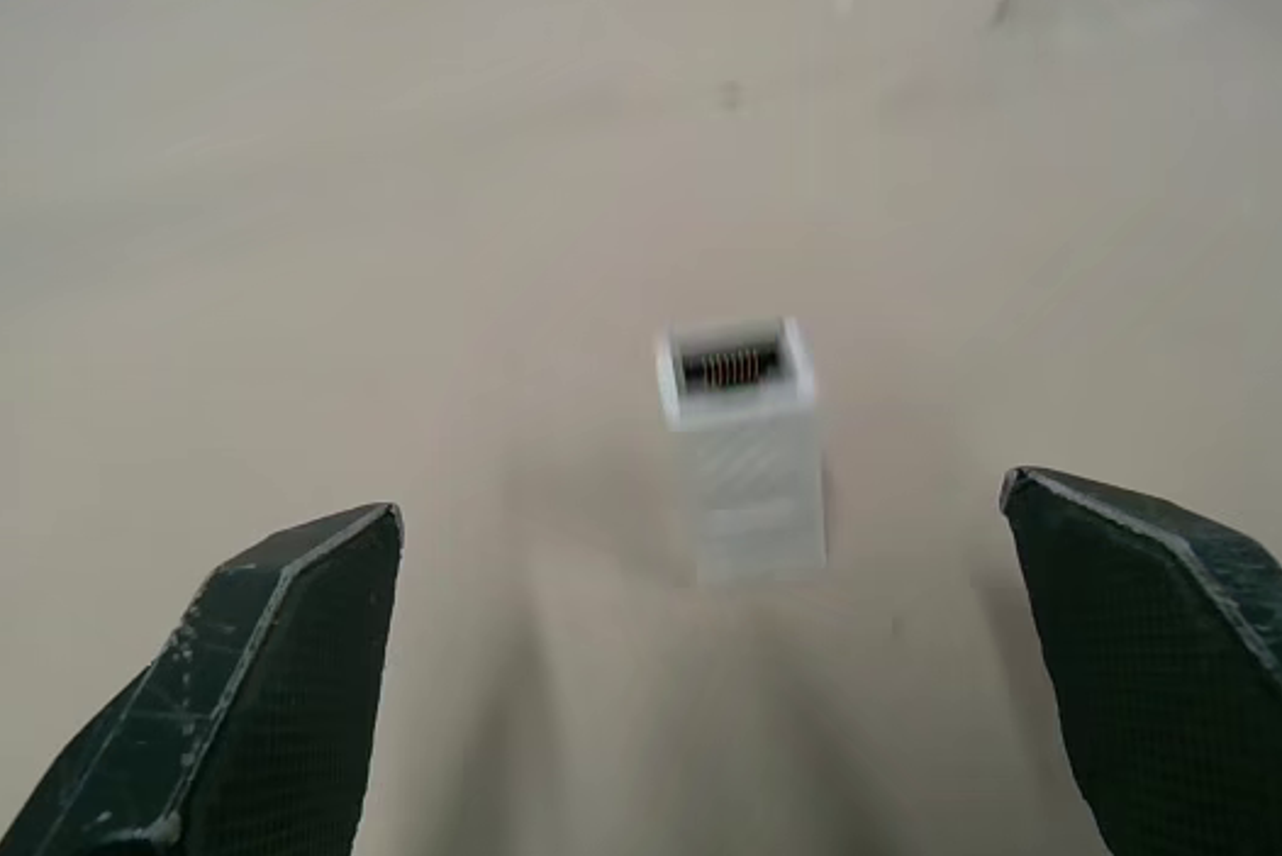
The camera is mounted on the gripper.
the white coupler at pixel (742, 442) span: 34 mm
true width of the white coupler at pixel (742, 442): 18 mm
